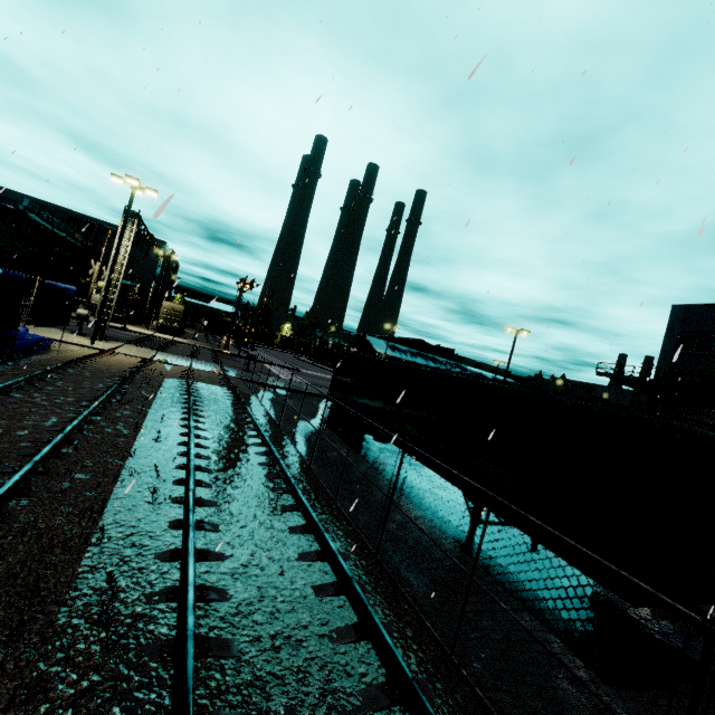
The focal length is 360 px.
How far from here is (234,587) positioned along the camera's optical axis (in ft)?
14.8

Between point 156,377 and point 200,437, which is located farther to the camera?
point 156,377

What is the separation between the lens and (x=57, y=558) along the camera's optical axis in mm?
4312

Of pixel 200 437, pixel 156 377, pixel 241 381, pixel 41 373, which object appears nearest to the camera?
pixel 200 437

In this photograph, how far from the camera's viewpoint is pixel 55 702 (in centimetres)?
285

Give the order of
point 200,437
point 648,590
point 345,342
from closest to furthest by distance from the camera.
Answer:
1. point 648,590
2. point 200,437
3. point 345,342

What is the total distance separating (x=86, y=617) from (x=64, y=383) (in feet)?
34.1

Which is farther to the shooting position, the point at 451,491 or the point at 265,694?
the point at 451,491

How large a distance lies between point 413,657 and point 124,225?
81.9 ft

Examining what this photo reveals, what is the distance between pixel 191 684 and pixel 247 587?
1639 mm

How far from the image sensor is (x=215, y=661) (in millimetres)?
3455

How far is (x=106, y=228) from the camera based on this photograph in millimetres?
65375

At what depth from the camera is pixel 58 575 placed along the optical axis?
408 centimetres

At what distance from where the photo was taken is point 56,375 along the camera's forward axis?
12.1 m

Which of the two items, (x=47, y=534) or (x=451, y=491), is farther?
(x=451, y=491)

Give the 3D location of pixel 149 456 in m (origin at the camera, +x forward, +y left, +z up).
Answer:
(7.89, 4.60, -2.18)

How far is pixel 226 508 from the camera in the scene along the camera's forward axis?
21.0 feet

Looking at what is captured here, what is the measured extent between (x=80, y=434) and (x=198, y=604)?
583 cm

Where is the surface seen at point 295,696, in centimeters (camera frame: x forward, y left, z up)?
(334, 58, -317)

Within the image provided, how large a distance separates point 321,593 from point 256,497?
9.31ft

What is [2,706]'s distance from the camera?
108 inches

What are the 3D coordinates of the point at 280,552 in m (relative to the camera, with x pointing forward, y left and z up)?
(5.52, 1.18, -3.01)

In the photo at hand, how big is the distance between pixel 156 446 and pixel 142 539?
12.9 ft
